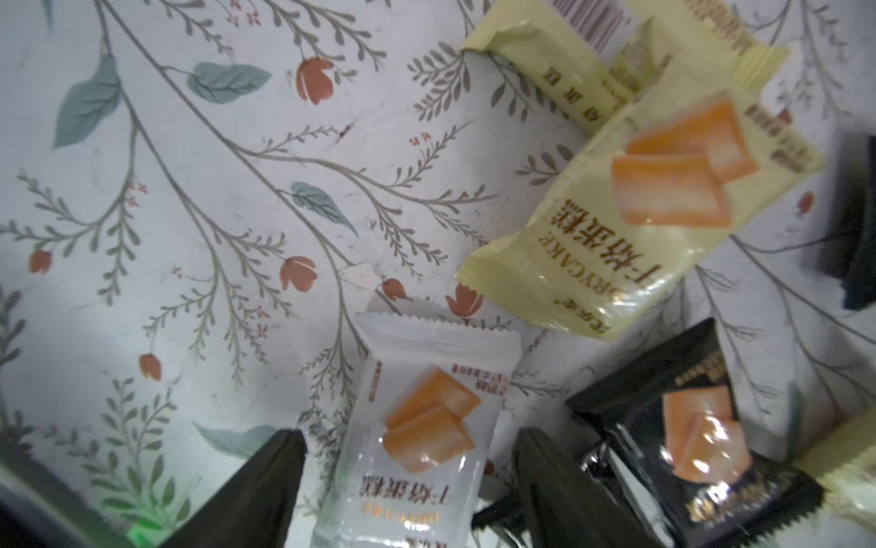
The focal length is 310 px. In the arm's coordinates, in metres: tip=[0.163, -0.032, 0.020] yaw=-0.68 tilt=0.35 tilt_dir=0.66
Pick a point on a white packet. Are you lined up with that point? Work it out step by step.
White packet: at (390, 505)
Going straight down, the gripper lands at: (416, 444)
Gap right in the picture ≈ -0.008 m
Gap up in the picture ≈ -0.017 m
Picture right, in the arm's axes = (cos(yaw), sin(yaw)) = (cos(-0.68), sin(-0.68)) = (0.778, -0.629)
Picture up, in the arm's axes = (-sin(yaw), cos(yaw)) = (0.629, 0.778)
Move = gap right × picture right + gap up × picture up = -0.008 × (0.778, -0.629) + (-0.017) × (0.629, 0.778) = (-0.017, -0.008) m
Goal = tip + move = (0.163, -0.032) + (-0.017, -0.008) = (0.146, -0.040) m
Length of the move = √((-0.017)² + (-0.008)²) = 0.019 m
Lined up (within 0.02 m)? 0.019 < 0.02, so yes
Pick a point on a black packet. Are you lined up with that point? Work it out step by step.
Black packet: at (722, 507)
Going straight down, the gripper lands at: (416, 444)
Gap right in the picture ≈ 0.102 m
Gap up in the picture ≈ -0.024 m
Picture right, in the arm's axes = (cos(yaw), sin(yaw)) = (cos(-0.68), sin(-0.68)) = (0.778, -0.629)
Picture up, in the arm's axes = (-sin(yaw), cos(yaw)) = (0.629, 0.778)
Move = gap right × picture right + gap up × picture up = 0.102 × (0.778, -0.629) + (-0.024) × (0.629, 0.778) = (0.064, -0.083) m
Goal = tip + move = (0.163, -0.032) + (0.064, -0.083) = (0.227, -0.115) m
Length of the move = √(0.064² + (-0.083)²) = 0.105 m
Lined up (within 0.02 m)? 0.105 ≥ 0.02, so no
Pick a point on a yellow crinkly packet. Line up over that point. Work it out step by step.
Yellow crinkly packet: at (691, 158)
Going straight down, the gripper lands at: (416, 444)
Gap right in the picture ≈ 0.065 m
Gap up in the picture ≈ 0.077 m
Picture right, in the arm's axes = (cos(yaw), sin(yaw)) = (cos(-0.68), sin(-0.68)) = (0.778, -0.629)
Picture up, in the arm's axes = (-sin(yaw), cos(yaw)) = (0.629, 0.778)
Move = gap right × picture right + gap up × picture up = 0.065 × (0.778, -0.629) + 0.077 × (0.629, 0.778) = (0.099, 0.019) m
Goal = tip + move = (0.163, -0.032) + (0.099, 0.019) = (0.262, -0.013) m
Length of the move = √(0.099² + 0.019²) = 0.101 m
Lined up already (within 0.02 m)? 0.101 ≥ 0.02, so no
